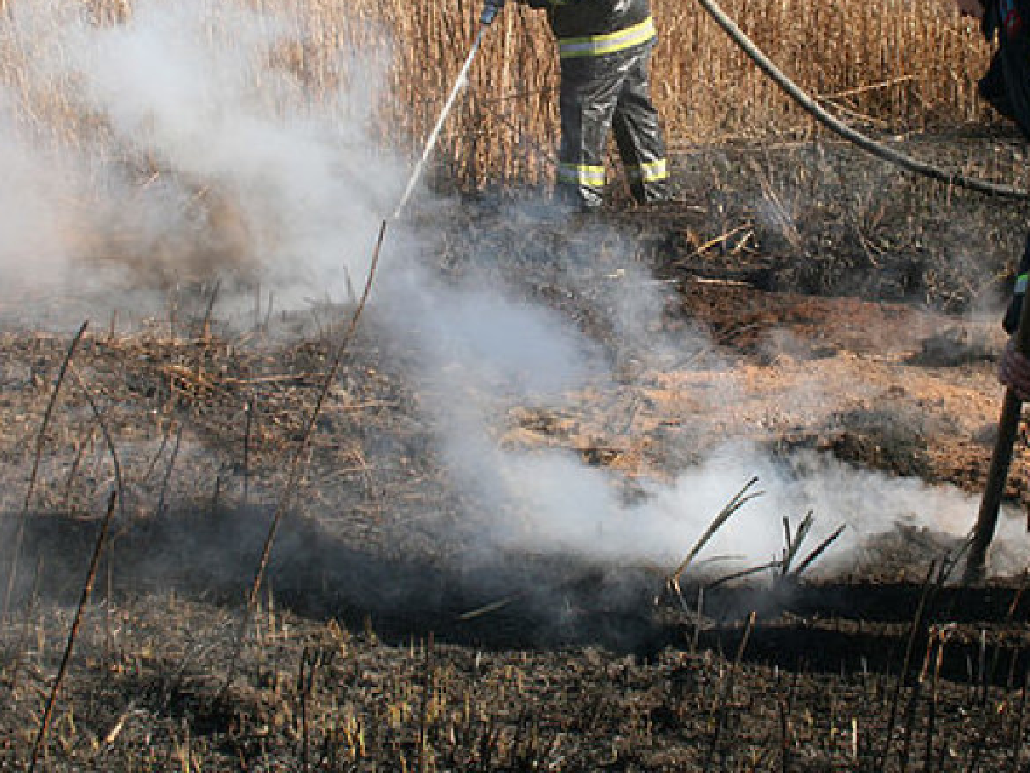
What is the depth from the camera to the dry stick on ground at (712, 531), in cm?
301.7
